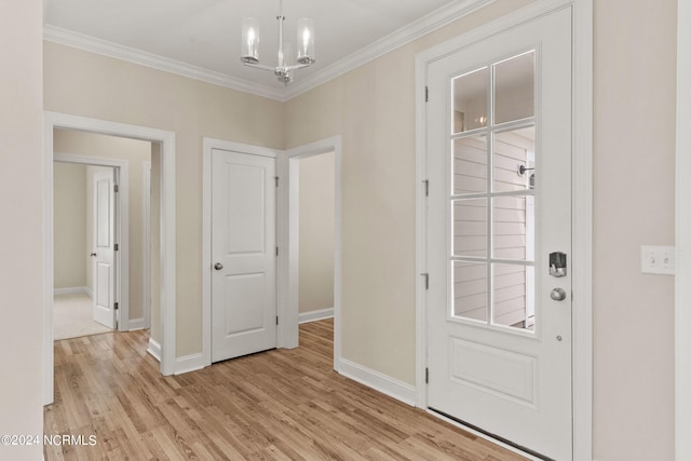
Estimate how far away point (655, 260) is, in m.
1.692
